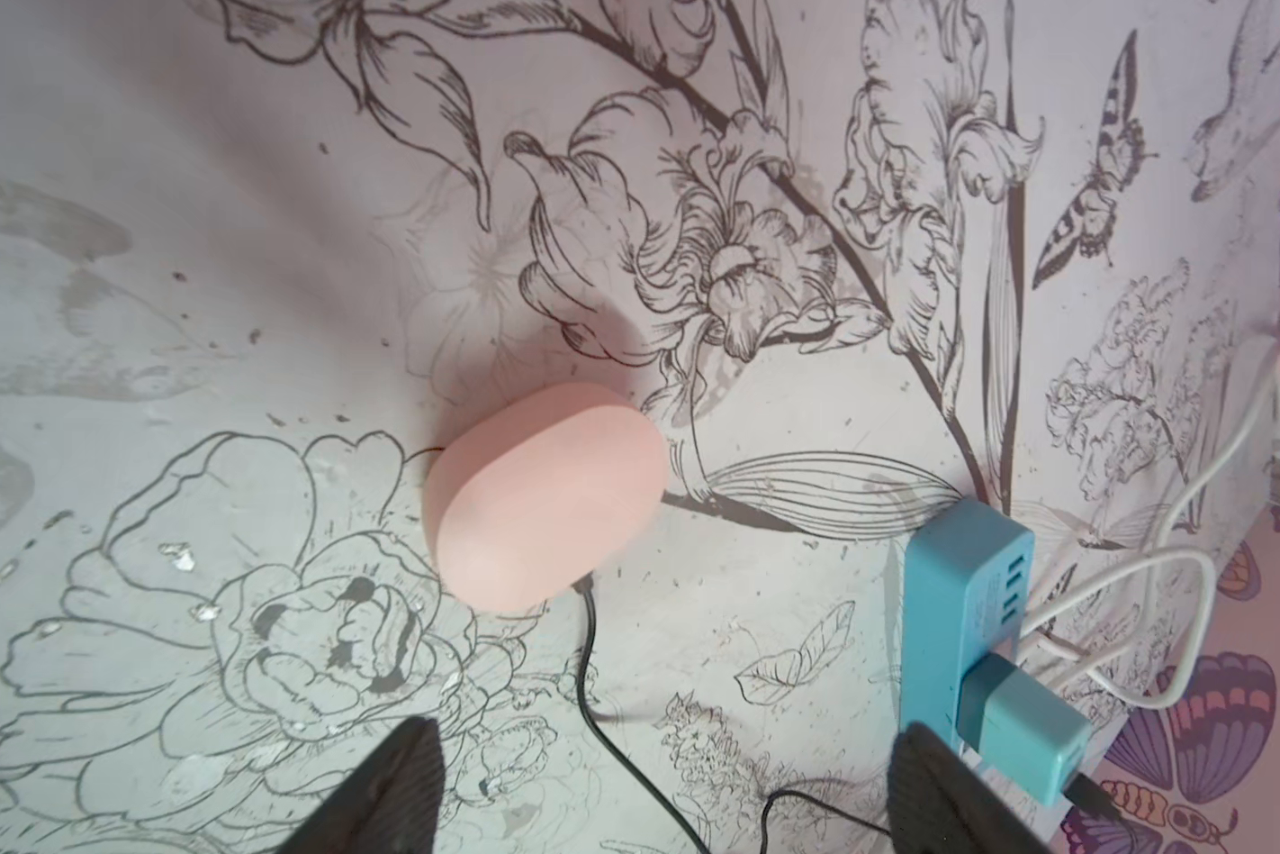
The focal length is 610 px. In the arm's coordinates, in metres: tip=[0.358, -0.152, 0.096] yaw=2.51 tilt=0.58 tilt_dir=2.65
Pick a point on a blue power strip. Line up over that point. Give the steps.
Blue power strip: pixel (970, 695)
Going straight down, the gripper lands at: (530, 558)
Gap right in the image ≈ 0.191 m
Gap up in the image ≈ -0.134 m
Image right, in the arm's axes = (cos(yaw), sin(yaw)) = (cos(2.51), sin(2.51)) = (-0.807, 0.590)
Image up, in the arm's axes = (-sin(yaw), cos(yaw)) = (-0.590, -0.807)
Move = gap right × image right + gap up × image up = 0.191 × (-0.807, 0.590) + (-0.134) × (-0.590, -0.807) = (-0.075, 0.221) m
New position = tip + move = (0.358, -0.152) + (-0.075, 0.221) = (0.283, 0.069) m
Distance to move = √((-0.075)² + 0.221²) = 0.233 m
Already lined up (within 0.02 m)? 0.233 ≥ 0.02, so no
